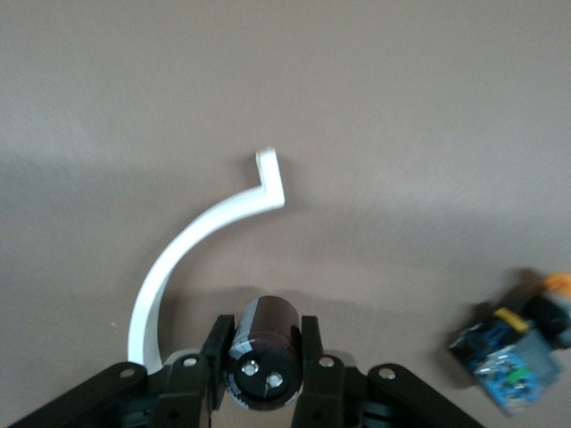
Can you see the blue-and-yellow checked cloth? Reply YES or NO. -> NO
